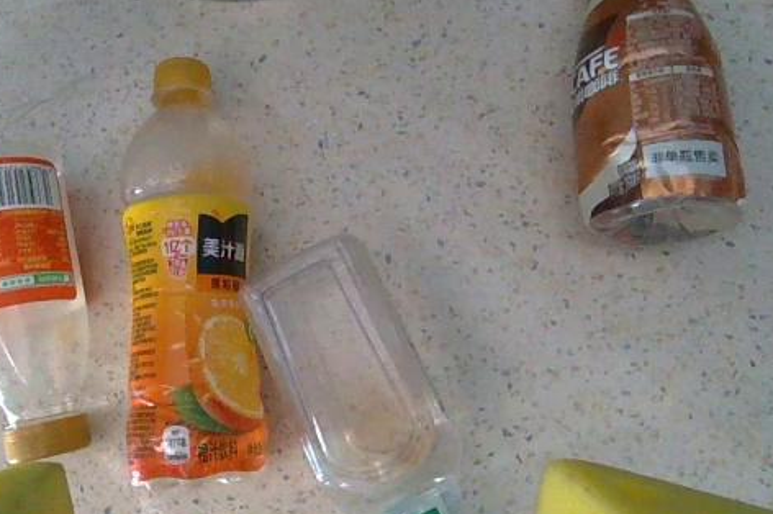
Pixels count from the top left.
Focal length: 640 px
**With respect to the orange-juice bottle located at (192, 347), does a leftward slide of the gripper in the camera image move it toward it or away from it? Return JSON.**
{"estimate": "toward it"}

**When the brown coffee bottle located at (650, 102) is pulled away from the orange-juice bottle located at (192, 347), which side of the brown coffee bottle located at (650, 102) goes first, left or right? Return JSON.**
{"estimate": "right"}

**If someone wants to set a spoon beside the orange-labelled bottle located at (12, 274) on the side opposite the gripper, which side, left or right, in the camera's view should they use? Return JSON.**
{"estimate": "left"}

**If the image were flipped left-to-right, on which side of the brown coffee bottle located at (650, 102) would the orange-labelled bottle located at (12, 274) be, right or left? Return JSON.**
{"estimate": "right"}

